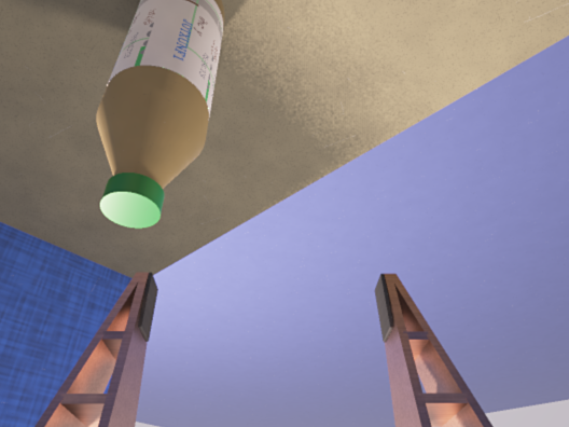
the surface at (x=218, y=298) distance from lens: 2.33 m
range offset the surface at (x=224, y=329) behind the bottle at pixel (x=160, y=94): 2.41 m
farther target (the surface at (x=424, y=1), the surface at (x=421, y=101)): the surface at (x=421, y=101)
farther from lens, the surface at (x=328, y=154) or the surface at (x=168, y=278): the surface at (x=168, y=278)
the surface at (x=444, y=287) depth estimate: 2.22 m
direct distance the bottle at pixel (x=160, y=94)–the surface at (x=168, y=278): 2.03 m
